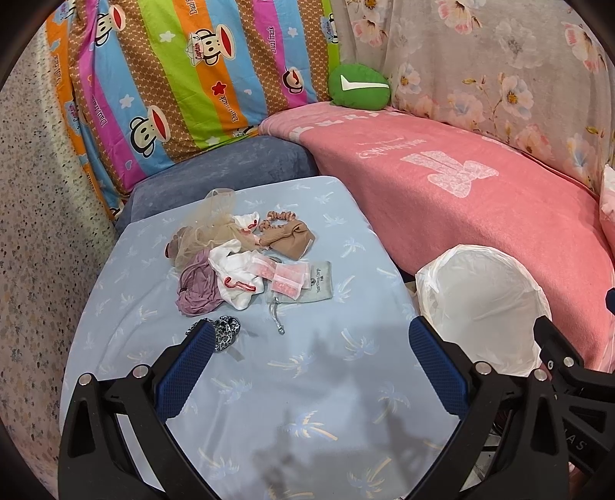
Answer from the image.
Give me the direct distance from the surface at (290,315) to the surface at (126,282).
0.382 m
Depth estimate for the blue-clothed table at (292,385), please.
0.244 m
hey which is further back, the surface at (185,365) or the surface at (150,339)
the surface at (150,339)
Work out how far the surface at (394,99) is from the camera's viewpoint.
1.056 m
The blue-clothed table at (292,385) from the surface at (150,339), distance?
0.243 m
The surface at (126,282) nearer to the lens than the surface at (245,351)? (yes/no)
no
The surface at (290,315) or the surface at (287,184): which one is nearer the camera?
the surface at (290,315)
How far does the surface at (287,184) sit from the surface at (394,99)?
0.959 m
